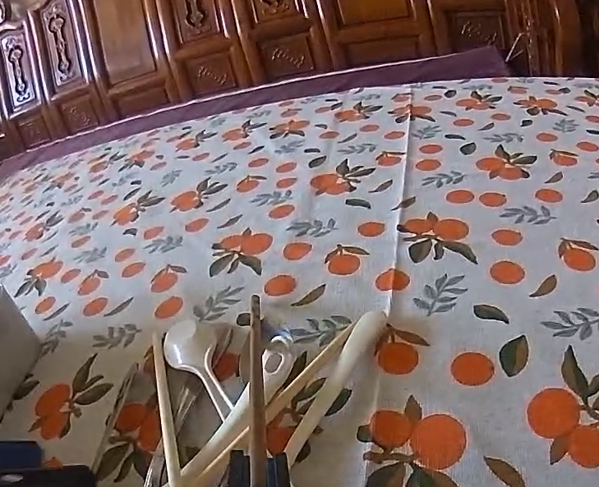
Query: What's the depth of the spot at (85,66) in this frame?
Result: 142.1 cm.
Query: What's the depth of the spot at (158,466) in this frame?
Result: 21.3 cm.
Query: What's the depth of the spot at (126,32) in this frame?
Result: 134.5 cm.
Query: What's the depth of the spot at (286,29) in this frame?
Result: 123.1 cm.
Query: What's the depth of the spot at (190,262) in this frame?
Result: 36.6 cm.
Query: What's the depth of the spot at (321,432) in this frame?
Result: 21.2 cm.
